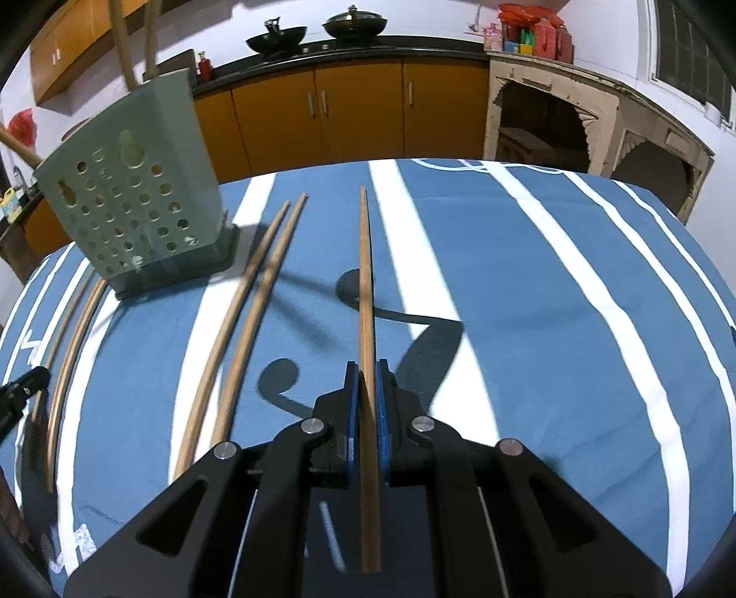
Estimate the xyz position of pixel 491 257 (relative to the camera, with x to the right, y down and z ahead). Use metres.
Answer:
(0.086, -0.029, 0.183)

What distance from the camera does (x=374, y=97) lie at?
102.1 centimetres

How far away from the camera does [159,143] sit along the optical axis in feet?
0.355

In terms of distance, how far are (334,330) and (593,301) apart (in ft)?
0.574

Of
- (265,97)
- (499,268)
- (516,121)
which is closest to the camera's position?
(499,268)

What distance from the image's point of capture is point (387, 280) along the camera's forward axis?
17.3 centimetres

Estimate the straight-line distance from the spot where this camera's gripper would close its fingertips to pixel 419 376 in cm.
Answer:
2.3

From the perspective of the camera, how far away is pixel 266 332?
152 mm

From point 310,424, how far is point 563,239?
233 mm

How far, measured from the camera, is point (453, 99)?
1.026 meters

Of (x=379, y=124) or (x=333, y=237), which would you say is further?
(x=379, y=124)

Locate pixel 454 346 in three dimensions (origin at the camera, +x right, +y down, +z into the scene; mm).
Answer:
(44, 24, 140)

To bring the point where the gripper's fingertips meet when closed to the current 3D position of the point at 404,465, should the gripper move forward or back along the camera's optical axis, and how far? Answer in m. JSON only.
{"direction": "back", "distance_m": 0.064}

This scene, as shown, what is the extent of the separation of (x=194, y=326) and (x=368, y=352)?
4.47 inches

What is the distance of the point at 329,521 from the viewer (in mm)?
88

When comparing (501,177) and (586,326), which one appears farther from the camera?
(501,177)

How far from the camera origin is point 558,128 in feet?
3.313

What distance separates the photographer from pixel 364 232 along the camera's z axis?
7.91 inches

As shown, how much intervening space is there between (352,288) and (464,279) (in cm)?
7.0

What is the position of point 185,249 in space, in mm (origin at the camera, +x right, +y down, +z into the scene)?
(-129, -35, 169)

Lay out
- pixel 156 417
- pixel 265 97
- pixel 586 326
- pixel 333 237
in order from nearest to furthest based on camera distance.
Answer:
1. pixel 156 417
2. pixel 586 326
3. pixel 333 237
4. pixel 265 97

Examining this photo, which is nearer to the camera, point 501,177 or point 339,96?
point 501,177

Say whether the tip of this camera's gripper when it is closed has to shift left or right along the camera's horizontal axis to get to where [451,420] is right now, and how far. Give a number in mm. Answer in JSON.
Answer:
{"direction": "right", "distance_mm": 36}

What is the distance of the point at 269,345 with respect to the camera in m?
0.146

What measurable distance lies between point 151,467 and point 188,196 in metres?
0.159

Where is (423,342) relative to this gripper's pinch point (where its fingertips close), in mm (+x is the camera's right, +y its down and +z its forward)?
(27, -14, 13)

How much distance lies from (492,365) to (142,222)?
23.1 cm
